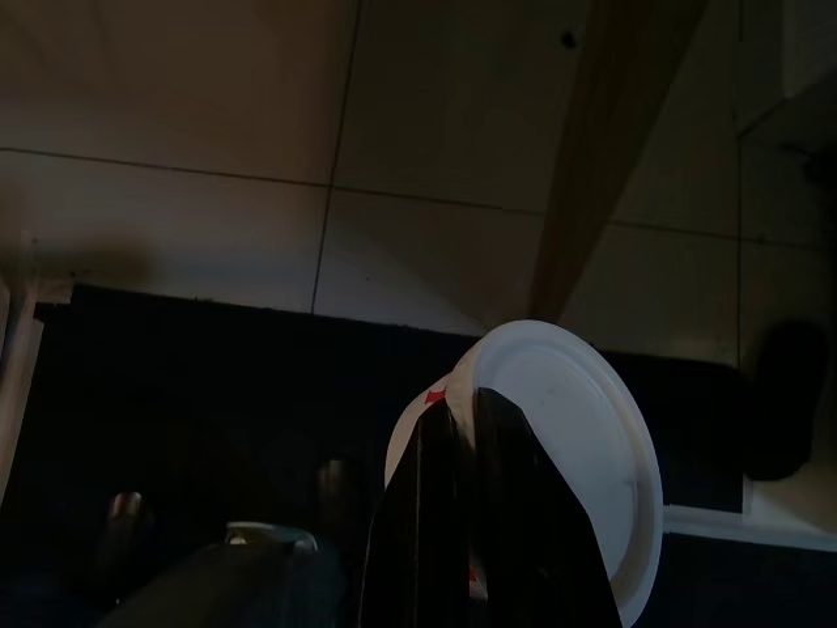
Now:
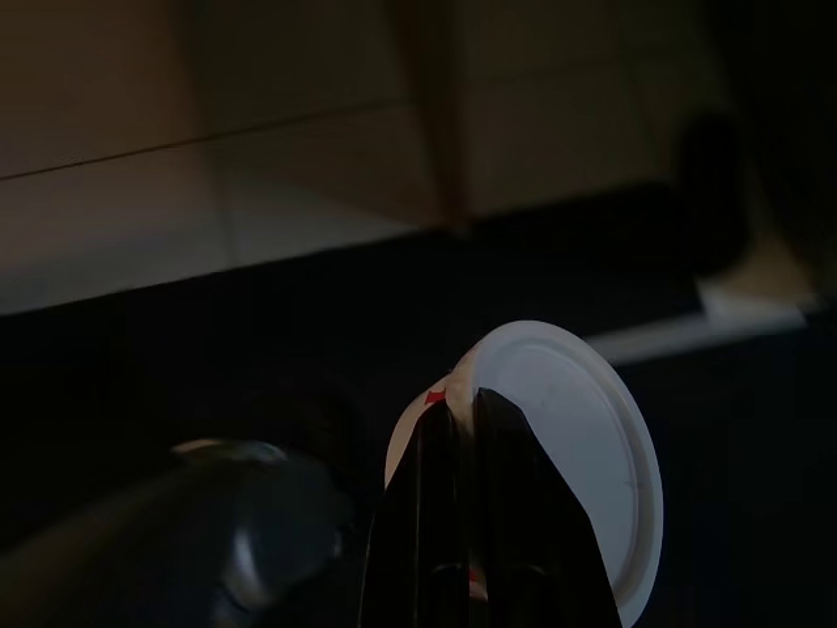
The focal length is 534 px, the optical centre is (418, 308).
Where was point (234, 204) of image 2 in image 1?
[332, 256]
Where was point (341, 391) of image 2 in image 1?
[370, 467]
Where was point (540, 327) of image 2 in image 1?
moved
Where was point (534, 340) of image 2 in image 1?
moved
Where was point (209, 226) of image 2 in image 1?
[303, 269]
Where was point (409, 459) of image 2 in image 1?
on the gripper
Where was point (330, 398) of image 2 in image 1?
[357, 469]
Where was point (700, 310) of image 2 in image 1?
[737, 512]
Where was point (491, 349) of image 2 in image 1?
on the gripper
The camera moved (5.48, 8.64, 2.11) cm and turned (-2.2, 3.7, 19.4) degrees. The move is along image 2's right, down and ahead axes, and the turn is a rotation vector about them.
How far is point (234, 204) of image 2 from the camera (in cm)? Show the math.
Match in image 1: (332, 256)
Lens distortion: small
Without the rotation = (332, 256) rotated by (2.2, -3.7, -19.4) degrees = (280, 273)
Shift in y = 273 - 204 = 69 px
Pixels from centre = 273 - 308 = -35 px
Depth = (focal length * move down - pixels from centre * move ahead) / shift = (534 * 8.64 - (-35) * 2.11) / 69 = (4613.76 - (-73.85)) / 69 = 4687.61 / 69 = 67.9 cm
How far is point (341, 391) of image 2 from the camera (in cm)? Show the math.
Match in image 1: (370, 467)
Lens distortion: small
Without the rotation = (370, 467) rotated by (2.2, -3.7, -19.4) degrees = (388, 459)
Shift in y = 459 - 391 = 68 px
Pixels from centre = 459 - 308 = 151 px
Depth = (focal length * move down - pixels from centre * move ahead) / shift = (534 * 8.64 - 151 * 2.11) / 68 = (4613.76 - 318.61) / 68 = 4295.15 / 68 = 63.2 cm
